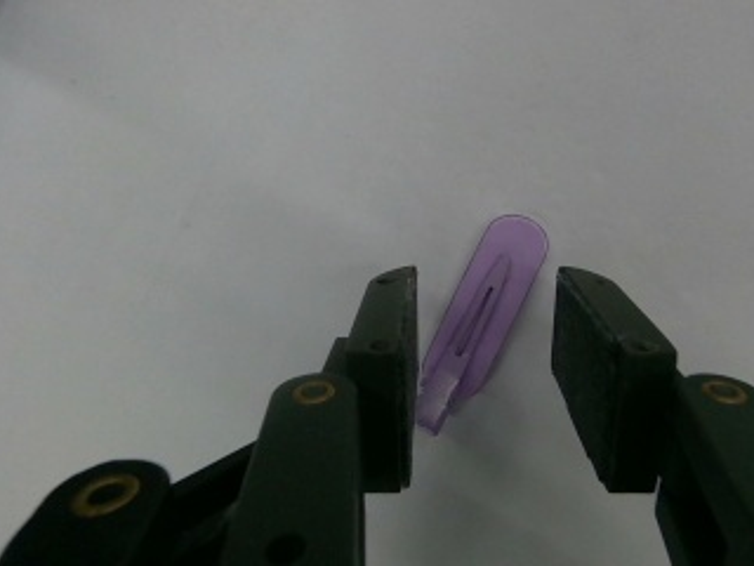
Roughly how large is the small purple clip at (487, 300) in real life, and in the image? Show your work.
Actual size ≈ 5.4 cm
Edge pixels: (427, 427), (526, 219)
Size in pixels = √((526 - 427)² + (427 - 219)²) = 230 px
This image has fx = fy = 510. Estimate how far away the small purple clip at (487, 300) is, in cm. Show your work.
Depth = focal length × actual size / size in pixels = 510 × 5.4 / 230 = 12.0 cm
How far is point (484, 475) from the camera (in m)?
0.123
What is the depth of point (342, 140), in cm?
12.5
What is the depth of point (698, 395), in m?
0.069
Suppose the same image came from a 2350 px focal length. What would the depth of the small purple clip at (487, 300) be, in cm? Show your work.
Depth = focal length × actual size / size in pixels = 2350 × 5.4 / 230 = 55.2 cm
